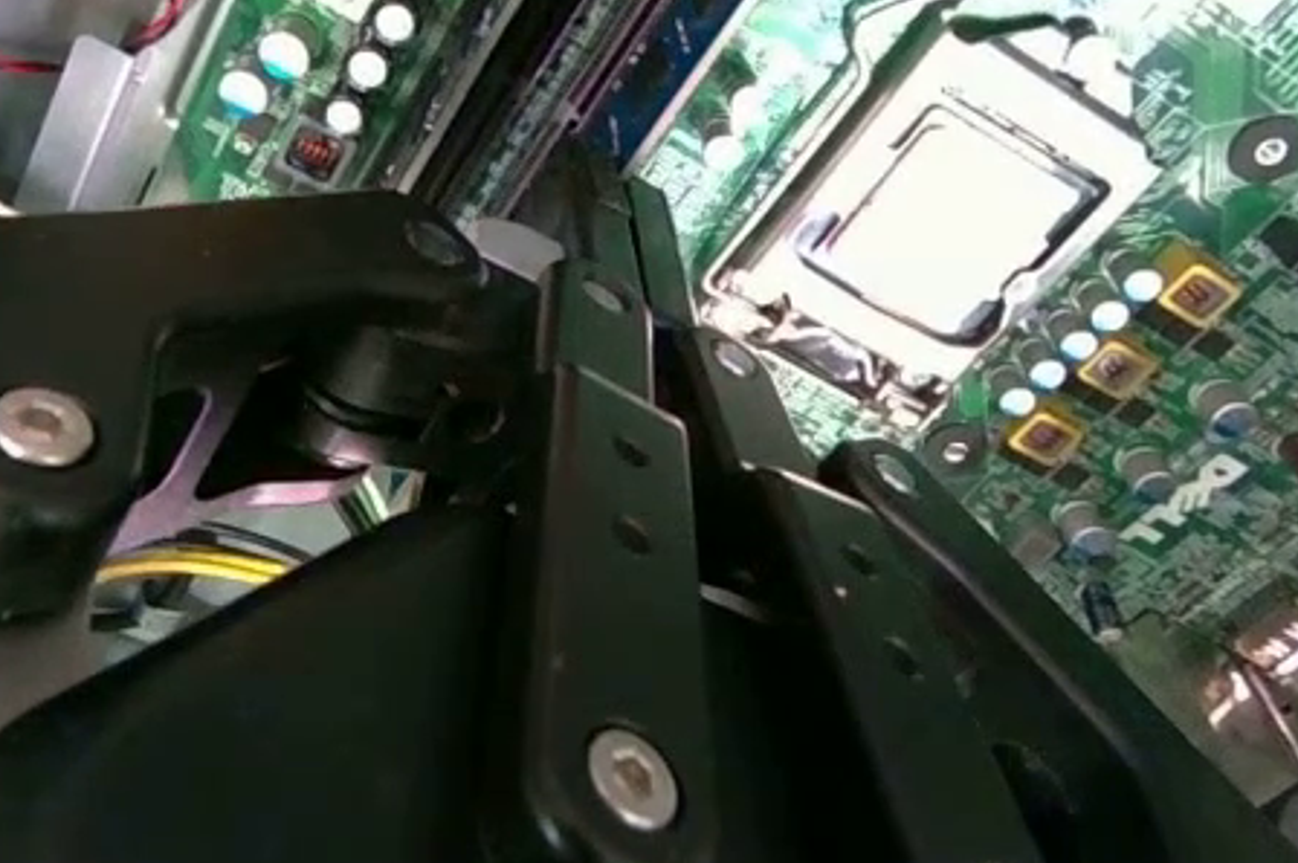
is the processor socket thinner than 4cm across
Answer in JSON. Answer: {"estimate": false}
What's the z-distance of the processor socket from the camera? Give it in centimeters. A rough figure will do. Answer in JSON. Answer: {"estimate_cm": 19}
